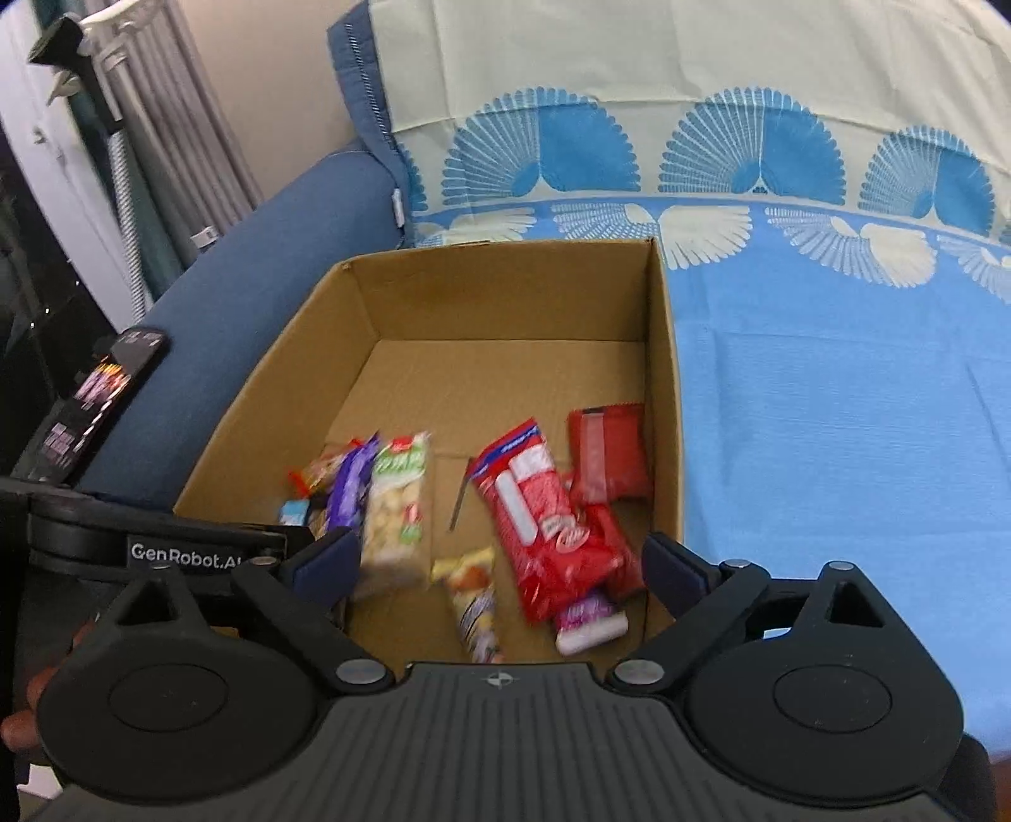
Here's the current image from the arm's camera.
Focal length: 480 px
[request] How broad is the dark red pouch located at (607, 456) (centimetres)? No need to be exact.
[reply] 5 centimetres
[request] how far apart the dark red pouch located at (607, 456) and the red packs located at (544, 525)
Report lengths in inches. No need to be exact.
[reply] 3 inches
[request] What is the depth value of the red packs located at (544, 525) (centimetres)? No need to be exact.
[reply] 28 centimetres
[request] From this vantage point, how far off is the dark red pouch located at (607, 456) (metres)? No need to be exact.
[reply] 0.31 metres
